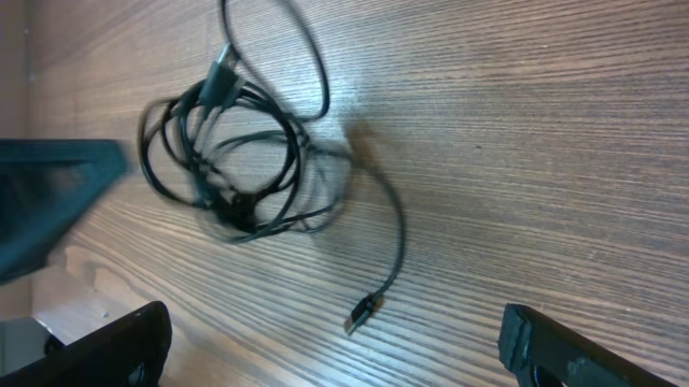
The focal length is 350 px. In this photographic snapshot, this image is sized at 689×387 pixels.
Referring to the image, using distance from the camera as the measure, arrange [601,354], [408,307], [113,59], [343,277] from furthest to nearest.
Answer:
[113,59] → [343,277] → [408,307] → [601,354]

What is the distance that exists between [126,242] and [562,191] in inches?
20.69

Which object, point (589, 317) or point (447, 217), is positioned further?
point (447, 217)

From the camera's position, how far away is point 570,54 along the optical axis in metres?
0.189

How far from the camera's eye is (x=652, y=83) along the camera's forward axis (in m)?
0.170

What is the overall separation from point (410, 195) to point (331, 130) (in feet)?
0.280

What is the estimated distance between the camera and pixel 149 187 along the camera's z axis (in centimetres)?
44.8

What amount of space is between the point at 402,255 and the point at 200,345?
0.283 m

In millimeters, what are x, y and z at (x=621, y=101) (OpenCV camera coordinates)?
(144, -47, 177)

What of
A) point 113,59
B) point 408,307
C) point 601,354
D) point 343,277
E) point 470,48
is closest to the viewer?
point 601,354

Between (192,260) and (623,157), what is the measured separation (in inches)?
15.65

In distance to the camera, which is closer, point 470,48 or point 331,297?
point 470,48

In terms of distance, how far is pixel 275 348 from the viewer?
1.074 feet

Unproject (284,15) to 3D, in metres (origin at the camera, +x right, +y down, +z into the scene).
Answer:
(-0.050, -0.157, 0.307)

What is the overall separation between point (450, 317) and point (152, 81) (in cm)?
43.4

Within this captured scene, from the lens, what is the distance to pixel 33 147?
0.156 m

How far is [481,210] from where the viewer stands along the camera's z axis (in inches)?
8.58

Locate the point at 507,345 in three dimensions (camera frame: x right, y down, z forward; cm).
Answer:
(4.6, 4.3, 9.7)

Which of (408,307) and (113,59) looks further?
(113,59)

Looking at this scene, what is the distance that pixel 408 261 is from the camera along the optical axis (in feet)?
0.811

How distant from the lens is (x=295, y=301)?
1.017 ft

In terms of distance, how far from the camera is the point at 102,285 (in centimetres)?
54.1

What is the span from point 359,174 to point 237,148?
145 mm
